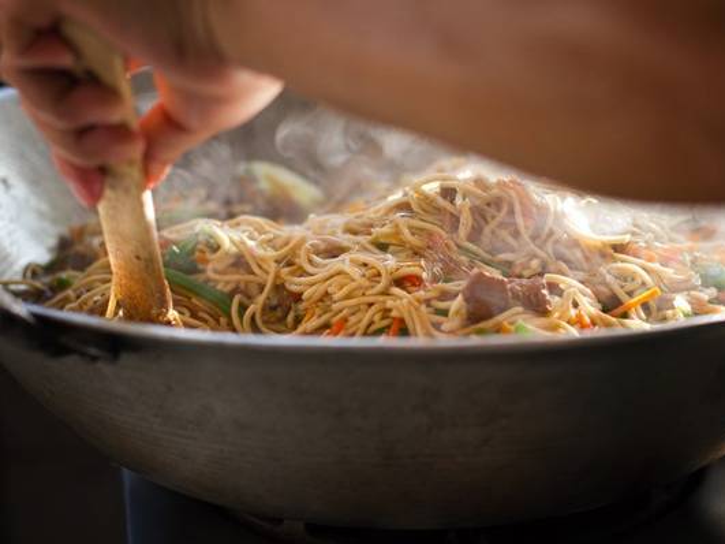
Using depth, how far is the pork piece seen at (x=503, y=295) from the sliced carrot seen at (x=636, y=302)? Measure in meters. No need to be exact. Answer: 0.08 m.
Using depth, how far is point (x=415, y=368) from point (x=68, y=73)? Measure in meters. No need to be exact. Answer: 0.20 m.
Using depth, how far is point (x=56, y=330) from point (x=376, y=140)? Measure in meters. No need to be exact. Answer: 0.47 m.
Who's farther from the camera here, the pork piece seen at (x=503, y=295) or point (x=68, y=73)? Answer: The pork piece seen at (x=503, y=295).
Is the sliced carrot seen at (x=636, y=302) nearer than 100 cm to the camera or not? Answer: Yes.
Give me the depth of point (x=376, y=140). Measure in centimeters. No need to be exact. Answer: 98 cm.
